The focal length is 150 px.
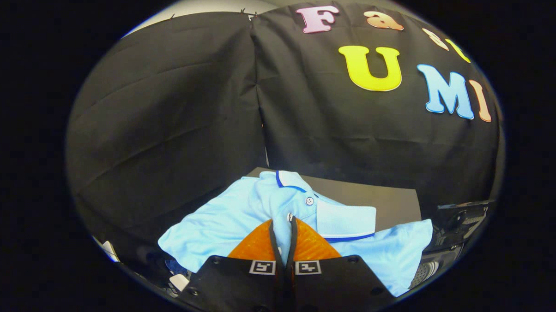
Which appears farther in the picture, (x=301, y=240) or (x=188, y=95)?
(x=188, y=95)

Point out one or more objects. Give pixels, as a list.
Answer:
- light blue polo shirt (246,214)
- collar (346,221)
- white button (310,200)

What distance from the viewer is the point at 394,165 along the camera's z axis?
617mm

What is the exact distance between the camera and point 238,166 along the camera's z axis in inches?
29.10

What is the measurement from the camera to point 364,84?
0.57 m

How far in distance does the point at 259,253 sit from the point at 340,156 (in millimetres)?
792

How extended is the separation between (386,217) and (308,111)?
0.68 m

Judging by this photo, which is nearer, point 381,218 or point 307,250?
point 307,250

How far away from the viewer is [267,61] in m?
0.65

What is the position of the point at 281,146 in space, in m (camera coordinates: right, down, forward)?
(0.016, -0.063, 0.850)

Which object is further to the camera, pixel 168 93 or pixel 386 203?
pixel 168 93

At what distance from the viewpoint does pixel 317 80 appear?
2.136 feet

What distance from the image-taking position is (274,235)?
0.337 ft

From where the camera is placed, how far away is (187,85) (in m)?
0.46

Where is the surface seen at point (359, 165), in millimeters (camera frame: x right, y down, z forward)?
(444, 56, 746)

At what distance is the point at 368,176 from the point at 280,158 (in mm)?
528

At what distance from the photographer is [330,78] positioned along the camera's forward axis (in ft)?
2.06

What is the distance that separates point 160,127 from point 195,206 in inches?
16.69
